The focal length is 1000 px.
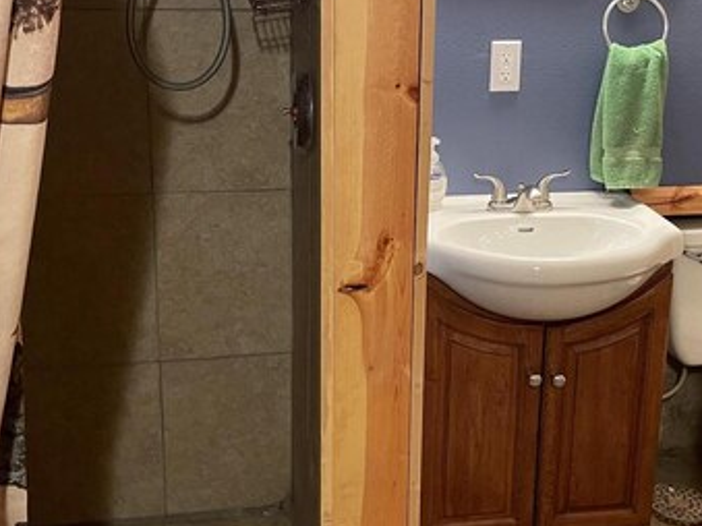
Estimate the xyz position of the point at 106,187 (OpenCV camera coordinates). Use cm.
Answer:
(-56, -17, 229)

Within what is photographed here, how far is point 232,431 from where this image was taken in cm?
255

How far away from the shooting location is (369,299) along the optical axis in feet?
4.55

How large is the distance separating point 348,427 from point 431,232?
850mm

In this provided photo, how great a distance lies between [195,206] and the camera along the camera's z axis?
233 cm

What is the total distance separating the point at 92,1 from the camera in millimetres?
2149

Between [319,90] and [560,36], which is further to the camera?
[560,36]

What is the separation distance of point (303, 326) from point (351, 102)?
0.98 m

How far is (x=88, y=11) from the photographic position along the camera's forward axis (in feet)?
7.08

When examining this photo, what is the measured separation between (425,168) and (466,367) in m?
0.98

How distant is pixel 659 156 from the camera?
241 centimetres

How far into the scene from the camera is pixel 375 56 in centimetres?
128

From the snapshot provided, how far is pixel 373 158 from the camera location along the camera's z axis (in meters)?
1.32

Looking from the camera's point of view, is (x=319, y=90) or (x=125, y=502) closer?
(x=319, y=90)

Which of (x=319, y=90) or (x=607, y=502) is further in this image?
(x=607, y=502)

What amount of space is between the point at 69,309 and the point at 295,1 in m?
0.91

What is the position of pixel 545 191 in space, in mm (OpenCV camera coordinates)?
(468, -172, 2387)

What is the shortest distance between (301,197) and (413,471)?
0.73 meters

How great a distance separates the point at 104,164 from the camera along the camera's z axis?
2275mm

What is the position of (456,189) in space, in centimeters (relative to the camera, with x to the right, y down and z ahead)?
(26, -18, 246)

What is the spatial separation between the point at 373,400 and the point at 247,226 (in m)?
1.01
